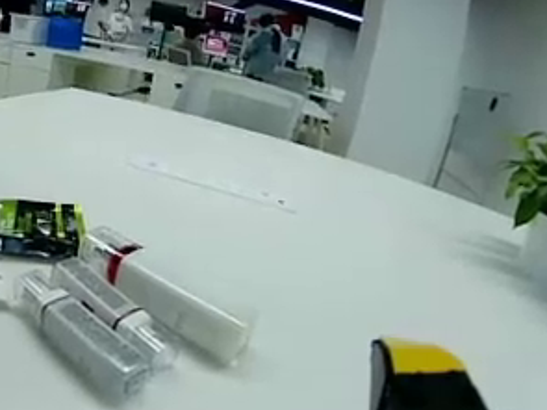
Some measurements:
What's the range from the camera to the dark green sachet at pixel (8,227)? In m, please. A rough figure will do.
Answer: The dark green sachet at pixel (8,227) lies at roughly 0.32 m from the camera.
how far is it the point at (221,190) to the dark green sachet at pixel (8,227)
In m, please. A rough figure will do.
Answer: The distance separating the point at (221,190) and the dark green sachet at pixel (8,227) is roughly 0.35 m.
what is distance of the point at (379,38) to the camera
In m, please. A rough figure will do.
Answer: The depth at the point at (379,38) is 2.44 m.
